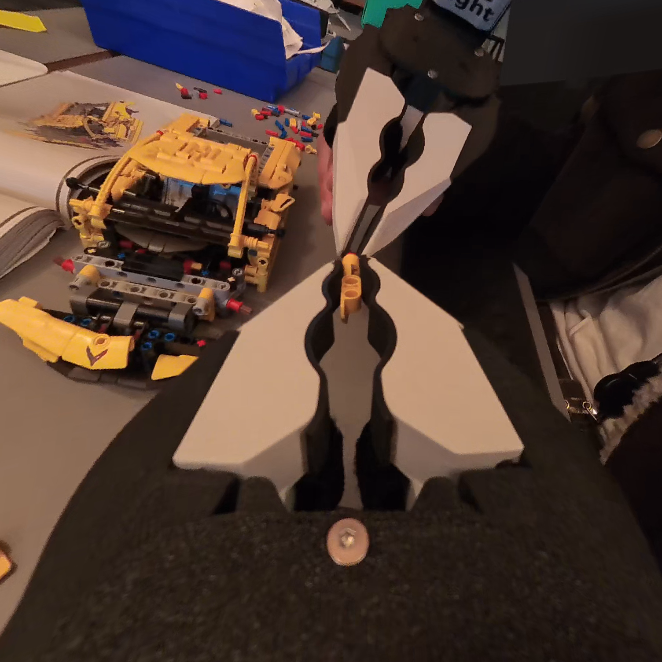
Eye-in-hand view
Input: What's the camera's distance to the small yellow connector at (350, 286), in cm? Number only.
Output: 13.0
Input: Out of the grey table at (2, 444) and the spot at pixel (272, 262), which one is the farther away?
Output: spot at pixel (272, 262)
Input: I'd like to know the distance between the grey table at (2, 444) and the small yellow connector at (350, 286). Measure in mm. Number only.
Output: 167
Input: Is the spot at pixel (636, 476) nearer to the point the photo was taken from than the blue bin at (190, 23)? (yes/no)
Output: yes
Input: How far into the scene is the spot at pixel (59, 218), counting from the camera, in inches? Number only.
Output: 9.7
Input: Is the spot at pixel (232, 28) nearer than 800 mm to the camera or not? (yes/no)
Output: yes
